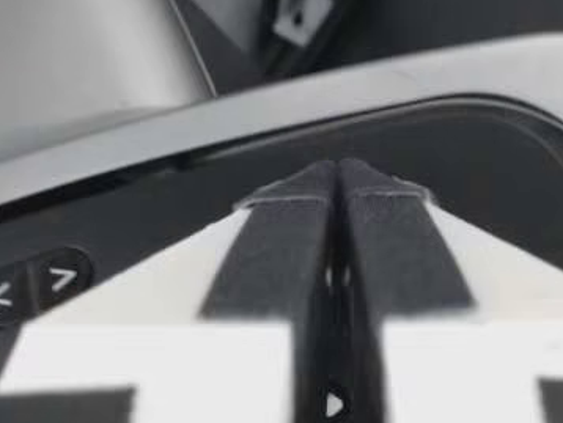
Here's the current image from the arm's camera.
Prompt: Distance, point <19, 370> to point <439, 343>?
[A] 4 millimeters
[B] 14 millimeters
[C] 8 millimeters
[D] 27 millimeters
Response: D

Prompt: is point <266, 151> behind point <19, 370> depth-wise
[A] No
[B] Yes
Response: B

Prompt: Calculate the distance from point <134, 367> to point <180, 211>.
[A] 113 millimeters
[B] 220 millimeters
[C] 30 millimeters
[D] 58 millimeters
Response: A

Prompt: Which of point <180, 211> and point <417, 253> is at the front, depth-wise?
[A] point <180, 211>
[B] point <417, 253>
Response: B

Prompt: What's the straight distance from point <266, 151> over to point <417, 253>?
[A] 96 millimeters
[B] 153 millimeters
Response: A

Prompt: how much deeper in the frame is point <159, 69> than point <439, 343>
[A] 222 millimeters
[B] 326 millimeters
[C] 479 millimeters
[D] 151 millimeters
Response: D

Prompt: How far does the camera sit from point <134, 367>?
[A] 43 millimeters
[B] 152 millimeters
[C] 100 millimeters
[D] 66 millimeters
Response: D

